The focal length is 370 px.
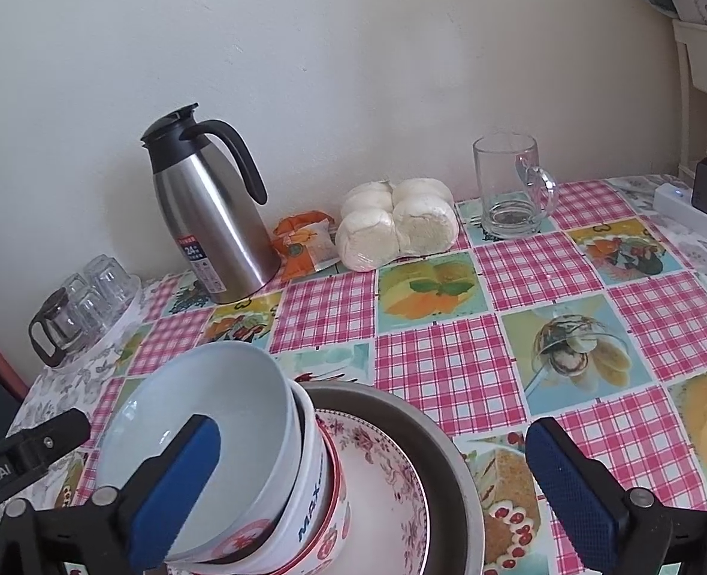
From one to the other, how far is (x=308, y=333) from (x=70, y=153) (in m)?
0.64

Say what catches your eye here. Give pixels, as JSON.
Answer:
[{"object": "bowls", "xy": [242, 456]}]

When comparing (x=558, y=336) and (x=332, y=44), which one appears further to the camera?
(x=332, y=44)

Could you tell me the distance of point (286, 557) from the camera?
0.405 feet

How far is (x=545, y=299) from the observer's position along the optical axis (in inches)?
13.04

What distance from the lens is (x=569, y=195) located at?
465mm

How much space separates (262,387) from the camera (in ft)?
0.54

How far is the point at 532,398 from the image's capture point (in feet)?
0.84

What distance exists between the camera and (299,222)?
55.0cm

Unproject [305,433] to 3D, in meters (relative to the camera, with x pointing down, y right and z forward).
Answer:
(0.062, -0.021, 0.148)

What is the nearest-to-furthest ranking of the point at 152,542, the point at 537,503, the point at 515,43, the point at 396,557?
the point at 152,542, the point at 396,557, the point at 537,503, the point at 515,43

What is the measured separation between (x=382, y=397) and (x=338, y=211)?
1.381 feet

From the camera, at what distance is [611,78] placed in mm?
413

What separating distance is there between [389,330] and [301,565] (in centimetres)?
25.9

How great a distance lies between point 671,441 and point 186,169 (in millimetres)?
575

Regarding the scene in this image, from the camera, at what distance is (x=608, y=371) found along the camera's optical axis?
246 mm

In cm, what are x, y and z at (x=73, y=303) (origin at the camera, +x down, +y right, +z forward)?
(1.9, -50.5, 52.1)

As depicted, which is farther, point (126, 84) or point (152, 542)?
point (126, 84)
